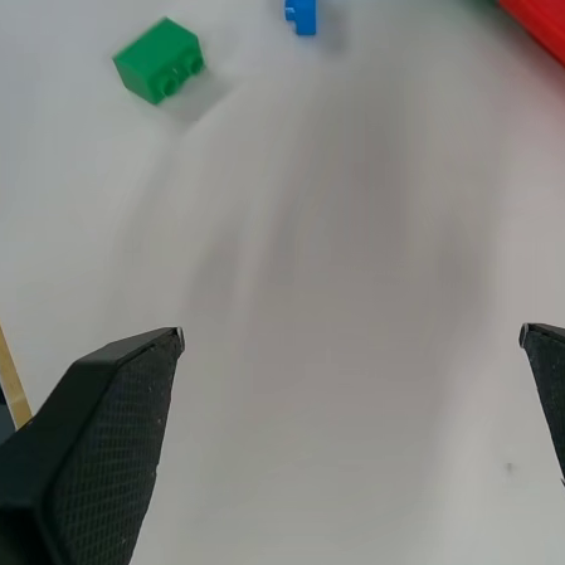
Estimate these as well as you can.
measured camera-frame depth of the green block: 0.20 meters
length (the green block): 0.04 meters
